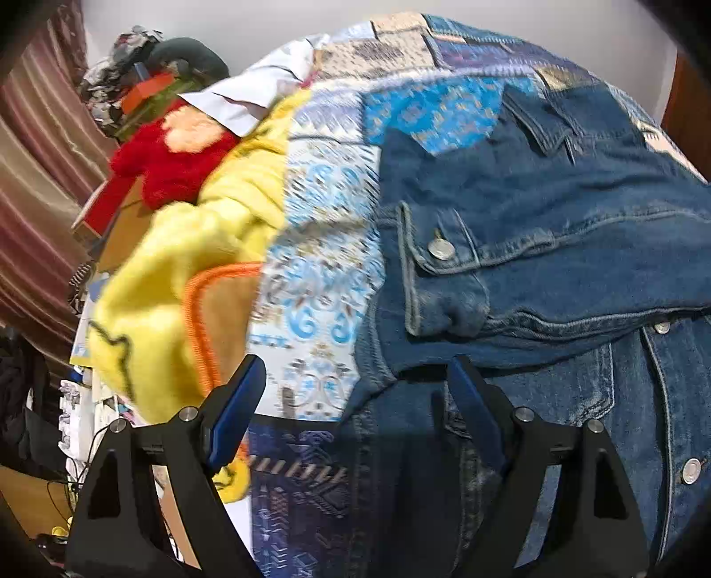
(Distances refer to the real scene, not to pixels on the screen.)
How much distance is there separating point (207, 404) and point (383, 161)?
8.43 inches

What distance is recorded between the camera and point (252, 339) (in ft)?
0.519

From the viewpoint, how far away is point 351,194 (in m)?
0.219

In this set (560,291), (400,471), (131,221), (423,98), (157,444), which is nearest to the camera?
(157,444)

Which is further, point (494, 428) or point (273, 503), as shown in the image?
point (273, 503)

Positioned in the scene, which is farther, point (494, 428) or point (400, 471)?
point (400, 471)

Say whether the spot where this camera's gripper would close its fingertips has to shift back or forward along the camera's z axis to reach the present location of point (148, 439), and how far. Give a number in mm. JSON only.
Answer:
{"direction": "back", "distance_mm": 75}

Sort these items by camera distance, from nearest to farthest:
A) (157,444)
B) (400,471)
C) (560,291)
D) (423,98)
(157,444), (400,471), (560,291), (423,98)

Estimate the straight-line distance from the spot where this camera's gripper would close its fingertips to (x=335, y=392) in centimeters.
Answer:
4.1

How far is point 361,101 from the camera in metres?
0.287

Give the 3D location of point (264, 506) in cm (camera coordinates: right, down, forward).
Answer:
(-6.5, 15.6, 13.9)

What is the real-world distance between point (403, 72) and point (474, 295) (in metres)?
0.421

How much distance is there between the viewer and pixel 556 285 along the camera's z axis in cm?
15.2

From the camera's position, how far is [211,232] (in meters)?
0.151

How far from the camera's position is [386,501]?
11.7 cm

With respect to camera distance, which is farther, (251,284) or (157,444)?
(251,284)

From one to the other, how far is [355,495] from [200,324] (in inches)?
5.26

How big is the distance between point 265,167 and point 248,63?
4.894ft

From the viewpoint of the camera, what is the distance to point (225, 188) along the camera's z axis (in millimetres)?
213

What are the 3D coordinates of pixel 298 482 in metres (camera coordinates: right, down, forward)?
(-0.038, 0.131, 0.145)

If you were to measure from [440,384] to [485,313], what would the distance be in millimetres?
52

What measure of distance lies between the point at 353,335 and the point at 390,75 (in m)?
0.426

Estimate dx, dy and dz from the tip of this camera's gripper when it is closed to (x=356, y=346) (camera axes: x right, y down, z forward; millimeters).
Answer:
(1, 3, 39)

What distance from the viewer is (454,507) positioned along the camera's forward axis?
10.5cm

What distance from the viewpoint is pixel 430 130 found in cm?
27.5

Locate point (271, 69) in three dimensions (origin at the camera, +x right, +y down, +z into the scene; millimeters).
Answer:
(-189, -491, 449)

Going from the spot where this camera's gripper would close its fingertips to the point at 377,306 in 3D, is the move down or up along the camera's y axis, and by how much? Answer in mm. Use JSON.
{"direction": "up", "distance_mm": 22}
